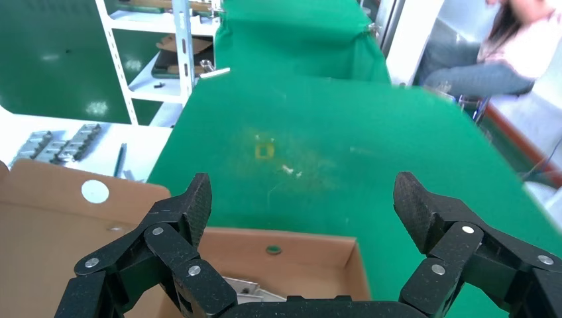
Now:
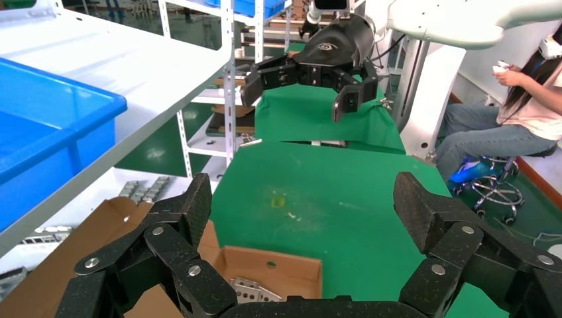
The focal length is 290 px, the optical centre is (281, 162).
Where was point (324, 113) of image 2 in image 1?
[301, 42]
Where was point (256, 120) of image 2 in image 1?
[216, 51]
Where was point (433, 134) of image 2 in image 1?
[414, 71]
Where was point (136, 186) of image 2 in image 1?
[47, 138]
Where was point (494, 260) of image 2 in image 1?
on the gripper
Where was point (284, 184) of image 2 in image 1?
[270, 126]
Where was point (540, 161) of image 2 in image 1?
[506, 102]
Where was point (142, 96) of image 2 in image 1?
out of view
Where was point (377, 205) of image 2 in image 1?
[398, 149]
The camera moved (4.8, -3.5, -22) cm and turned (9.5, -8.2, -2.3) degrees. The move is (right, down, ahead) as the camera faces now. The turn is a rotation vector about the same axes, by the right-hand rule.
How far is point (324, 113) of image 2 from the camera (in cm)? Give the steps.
Match in image 1: (301, 42)
Lens distortion: small
Without the rotation = (301, 42) rotated by (-9.5, 8.2, 2.3) degrees = (345, 95)
Disparity in x = 345 - 324 = 21 px
Pixels from centre = 345 - 281 = 64 px
Depth = (focal length * move right - pixels from centre * move ahead) / disparity = (290 * 4.8 - 64 * (-22)) / 21 = (1392 - (-1408)) / 21 = 2800 / 21 = 133.3 cm
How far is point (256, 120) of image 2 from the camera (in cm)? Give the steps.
Match in image 1: (216, 51)
Lens distortion: small
Without the rotation = (216, 51) rotated by (-9.5, 8.2, 2.3) degrees = (264, 103)
Disparity in y = 103 - 120 = -17 px
Pixels from centre = 103 - 162 = -59 px
Depth = (focal length * move down - pixels from centre * move ahead) / disparity = (290 * (-3.5) - (-59) * (-22)) / (-17) = (-1015 - 1298) / (-17) = -2313 / (-17) = 136.1 cm
